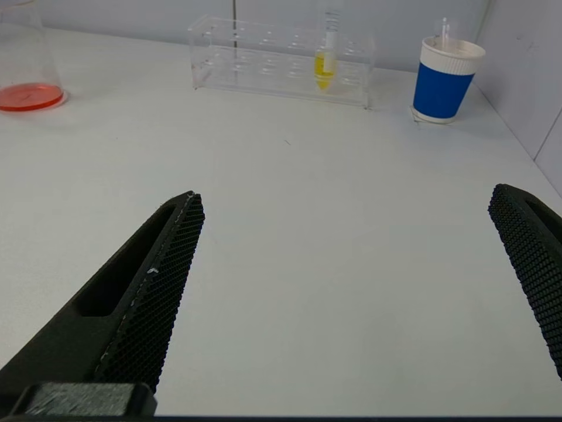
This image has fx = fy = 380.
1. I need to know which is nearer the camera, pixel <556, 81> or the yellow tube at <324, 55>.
pixel <556, 81>
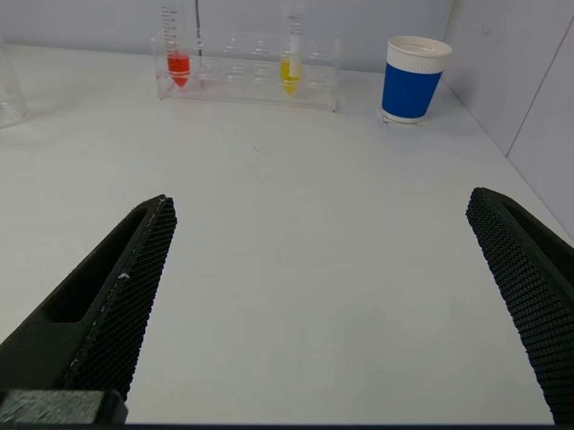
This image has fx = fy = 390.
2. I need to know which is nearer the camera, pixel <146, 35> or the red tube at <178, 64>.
the red tube at <178, 64>
